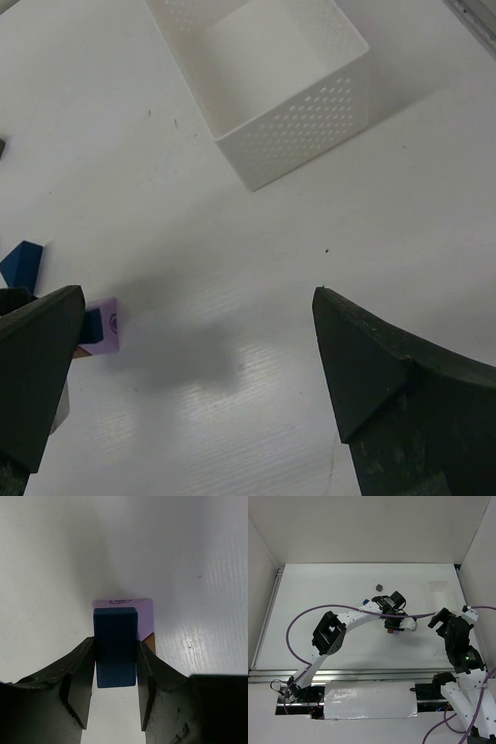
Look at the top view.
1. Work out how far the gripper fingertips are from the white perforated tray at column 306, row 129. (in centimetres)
approximately 21 centimetres
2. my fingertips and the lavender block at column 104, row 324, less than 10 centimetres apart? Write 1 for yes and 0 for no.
0
